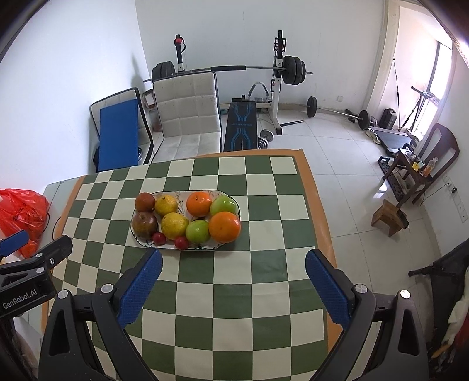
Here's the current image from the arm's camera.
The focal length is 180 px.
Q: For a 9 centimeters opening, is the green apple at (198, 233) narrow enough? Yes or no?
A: Yes
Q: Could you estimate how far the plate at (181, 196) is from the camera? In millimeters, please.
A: 459
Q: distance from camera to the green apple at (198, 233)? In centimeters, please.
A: 36.2
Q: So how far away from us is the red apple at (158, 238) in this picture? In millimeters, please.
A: 374
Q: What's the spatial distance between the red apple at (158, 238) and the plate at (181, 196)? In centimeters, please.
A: 13.2
